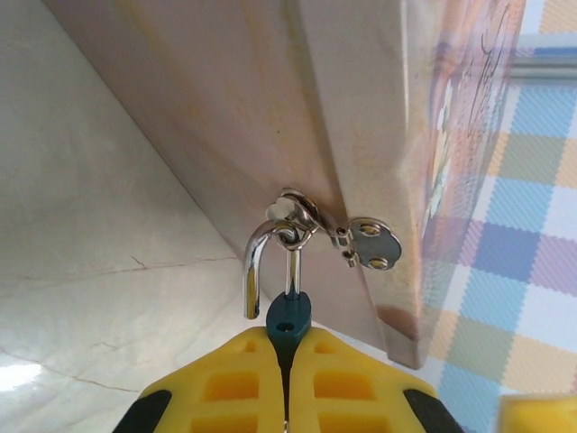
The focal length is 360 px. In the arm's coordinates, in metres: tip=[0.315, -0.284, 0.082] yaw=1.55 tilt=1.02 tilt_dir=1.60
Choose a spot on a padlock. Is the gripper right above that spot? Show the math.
Padlock: pixel (288, 317)
Where the gripper would land: (133, 283)
Offset right in the image ≈ 0.001 m
Offset up in the image ≈ 0.011 m (as if seen from straight overhead; perspective puts the point's pixel below the landing spot)
Image right, in the arm's axes = (cos(yaw), sin(yaw)) = (cos(1.55), sin(1.55)) = (0.021, 1.000)
Image up, in the arm's axes = (-sin(yaw), cos(yaw)) = (-1.000, 0.021)
Move = offset right × image right + offset up × image up = 0.001 × (0.021, 1.000) + 0.011 × (-1.000, 0.021) = (-0.011, 0.001) m
Target = tip + move = (0.315, -0.284) + (-0.011, 0.001) = (0.304, -0.283) m
Distance to move = √((-0.011)² + 0.001²) = 0.011 m
Lined up (within 0.02 m)? 0.011 < 0.02, so yes
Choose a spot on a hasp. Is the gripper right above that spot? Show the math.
Hasp: pixel (361, 242)
Where the gripper would land: (133, 283)
Offset right in the image ≈ 0.013 m
Offset up in the image ≈ 0.029 m
Image right, in the arm's axes = (cos(yaw), sin(yaw)) = (cos(1.55), sin(1.55)) = (0.021, 1.000)
Image up, in the arm's axes = (-sin(yaw), cos(yaw)) = (-1.000, 0.021)
Move = offset right × image right + offset up × image up = 0.013 × (0.021, 1.000) + 0.029 × (-1.000, 0.021) = (-0.029, 0.014) m
Target = tip + move = (0.315, -0.284) + (-0.029, 0.014) = (0.286, -0.270) m
Distance to move = √((-0.029)² + 0.014²) = 0.032 m
Lined up (within 0.02 m)? 0.032 ≥ 0.02, so no
